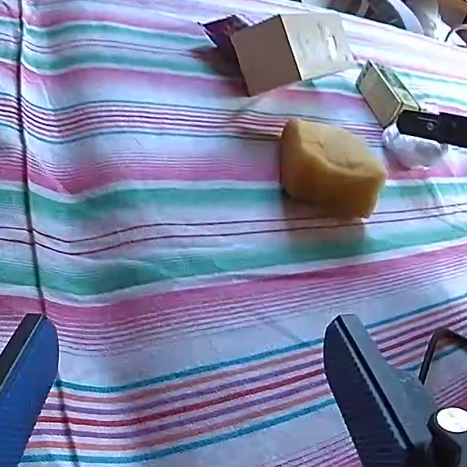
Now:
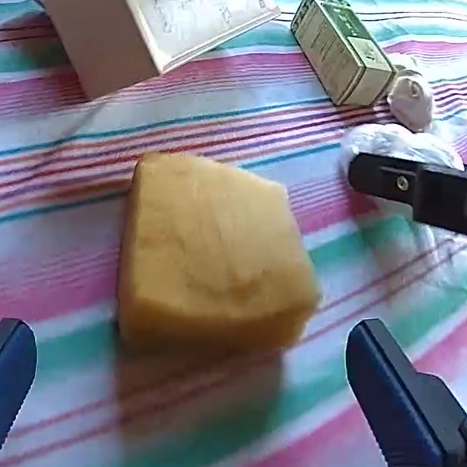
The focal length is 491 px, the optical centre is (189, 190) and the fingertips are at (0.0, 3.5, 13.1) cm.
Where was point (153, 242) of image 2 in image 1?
[310, 142]
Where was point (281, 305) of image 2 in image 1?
[369, 174]
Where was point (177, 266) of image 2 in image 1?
[321, 151]
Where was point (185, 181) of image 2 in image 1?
[319, 127]
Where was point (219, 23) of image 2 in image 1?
[327, 63]
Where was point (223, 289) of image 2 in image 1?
[343, 163]
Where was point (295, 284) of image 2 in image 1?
[376, 168]
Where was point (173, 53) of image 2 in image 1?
[305, 73]
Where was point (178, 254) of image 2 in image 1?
[321, 148]
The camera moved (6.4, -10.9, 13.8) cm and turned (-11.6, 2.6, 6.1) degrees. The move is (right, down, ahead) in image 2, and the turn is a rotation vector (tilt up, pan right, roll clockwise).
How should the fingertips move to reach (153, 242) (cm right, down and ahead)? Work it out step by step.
In image 1: (310, 142)
Lens distortion: small
Corrected for the turn = (310, 142) rotated by (11.6, -2.6, -6.1) degrees = (280, 27)
Disparity in y = 27 - 242 = -215 px
Pixels from centre = 27 - 190 = -163 px
Depth = (focal length * move down - pixels from centre * move ahead) / disparity = (491 * (-10.9) - (-163) * 13.8) / (-215) = (-5351.9 - (-2249.4)) / (-215) = -3102.5 / (-215) = 14.4 cm
Right of the camera = (x - centre x) * depth / focal length = (153 - 189) * 14.4 / 491 = -1.1 cm
Down from the camera = (y - centre y) * depth / focal length = (242 - 190) * 14.4 / 491 = 1.5 cm
From the fingertips = (right, down, depth) - fingertips = (-1.1, 1.5, 14.4) - (0.0, 3.5, 13.1) = (-1.1, -2.0, 1.3) cm
Between the fingers? no
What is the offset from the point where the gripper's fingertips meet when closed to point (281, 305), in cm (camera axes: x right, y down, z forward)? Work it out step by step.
In image 1: (369, 174)
Lens distortion: small
Corrected for the turn = (369, 174) rotated by (11.6, -2.6, -6.1) degrees = (341, 55)
Disparity in y = 55 - 305 = -250 px
Pixels from centre = 55 - 190 = -135 px
Depth = (focal length * move down - pixels from centre * move ahead) / disparity = (491 * (-10.9) - (-135) * 13.8) / (-250) = (-5351.9 - (-1863)) / (-250) = -3488.9 / (-250) = 14.0 cm
Right of the camera = (x - centre x) * depth / focal length = (281 - 189) * 14.0 / 491 = 2.6 cm
Down from the camera = (y - centre y) * depth / focal length = (305 - 190) * 14.0 / 491 = 3.3 cm
From the fingertips = (right, down, depth) - fingertips = (2.6, 3.3, 14.0) - (0.0, 3.5, 13.1) = (2.6, -0.2, 0.9) cm
Between the fingers? maybe
